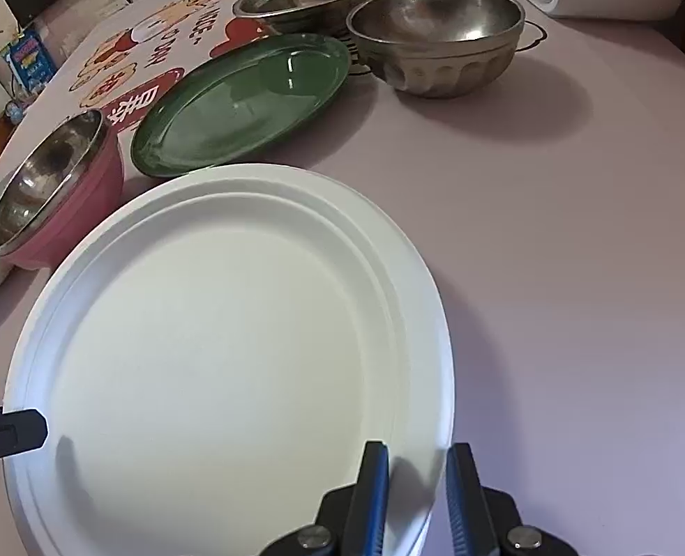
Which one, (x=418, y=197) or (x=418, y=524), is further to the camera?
(x=418, y=197)

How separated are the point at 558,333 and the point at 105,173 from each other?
0.272 metres

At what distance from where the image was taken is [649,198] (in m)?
0.187

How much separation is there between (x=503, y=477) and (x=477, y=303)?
7.6 cm

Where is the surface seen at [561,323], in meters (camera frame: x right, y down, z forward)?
(0.093, 0.018, 0.164)

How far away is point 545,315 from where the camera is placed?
0.552 feet

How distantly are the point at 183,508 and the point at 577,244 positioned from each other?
0.213 metres

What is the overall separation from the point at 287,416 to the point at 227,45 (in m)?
0.406

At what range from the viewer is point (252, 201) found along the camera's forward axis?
20.0 centimetres

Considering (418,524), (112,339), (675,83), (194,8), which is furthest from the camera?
(194,8)

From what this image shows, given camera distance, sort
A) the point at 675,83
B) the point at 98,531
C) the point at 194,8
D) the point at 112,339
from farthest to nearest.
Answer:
the point at 194,8 > the point at 675,83 > the point at 112,339 > the point at 98,531

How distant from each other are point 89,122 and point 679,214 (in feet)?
1.241

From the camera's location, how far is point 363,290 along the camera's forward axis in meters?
0.167

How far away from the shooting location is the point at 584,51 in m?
0.271

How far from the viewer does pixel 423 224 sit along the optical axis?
20.8 centimetres

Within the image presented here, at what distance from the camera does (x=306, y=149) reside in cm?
26.1

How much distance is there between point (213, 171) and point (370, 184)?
0.084 meters

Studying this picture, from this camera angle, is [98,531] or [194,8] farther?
[194,8]

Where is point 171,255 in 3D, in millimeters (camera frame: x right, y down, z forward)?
(-90, -14, 211)

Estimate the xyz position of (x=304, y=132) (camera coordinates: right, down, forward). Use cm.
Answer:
(-2.7, -9.6, 27.2)

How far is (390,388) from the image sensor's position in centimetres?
14.3

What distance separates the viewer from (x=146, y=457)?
163mm
